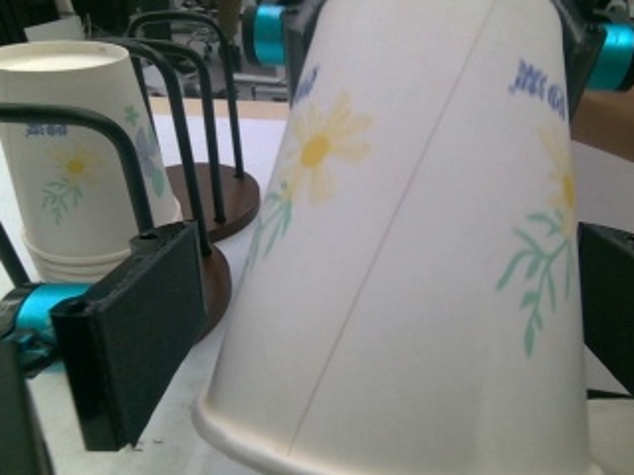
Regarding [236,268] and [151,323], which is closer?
[151,323]

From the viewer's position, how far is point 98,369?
0.065 meters

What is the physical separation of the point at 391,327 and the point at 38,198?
18.1cm

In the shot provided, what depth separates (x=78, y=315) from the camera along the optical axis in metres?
0.063

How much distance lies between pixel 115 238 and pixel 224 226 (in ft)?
0.355

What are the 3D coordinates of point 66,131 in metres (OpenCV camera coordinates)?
(-0.097, -0.041, 0.173)

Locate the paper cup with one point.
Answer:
(421, 246)

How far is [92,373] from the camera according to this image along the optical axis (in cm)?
6.5

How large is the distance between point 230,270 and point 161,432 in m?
0.112

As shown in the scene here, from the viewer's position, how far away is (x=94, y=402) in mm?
66

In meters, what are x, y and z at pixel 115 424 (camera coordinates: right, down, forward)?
(-0.030, 0.028, 0.067)

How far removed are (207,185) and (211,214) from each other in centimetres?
4.6

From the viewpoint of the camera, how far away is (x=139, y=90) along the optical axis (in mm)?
200

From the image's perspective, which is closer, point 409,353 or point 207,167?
point 409,353

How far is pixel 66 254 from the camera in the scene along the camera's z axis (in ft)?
0.650

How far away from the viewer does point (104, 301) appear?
0.066m

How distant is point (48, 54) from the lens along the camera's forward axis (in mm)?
188

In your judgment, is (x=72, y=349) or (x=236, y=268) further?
(x=236, y=268)
